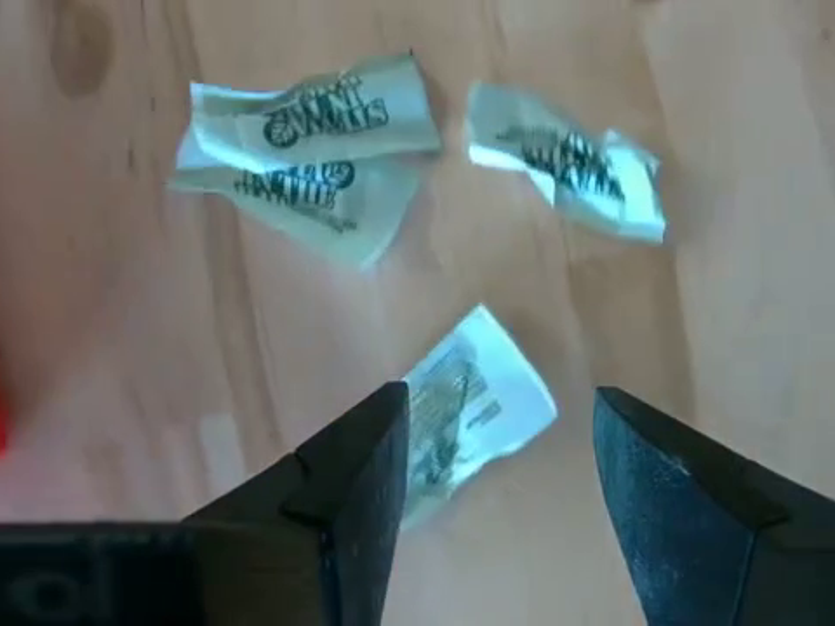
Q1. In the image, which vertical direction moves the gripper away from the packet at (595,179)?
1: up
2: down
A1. 2: down

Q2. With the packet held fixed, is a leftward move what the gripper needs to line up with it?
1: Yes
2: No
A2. 2: No

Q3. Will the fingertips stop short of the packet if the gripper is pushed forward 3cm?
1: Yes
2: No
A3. 1: Yes

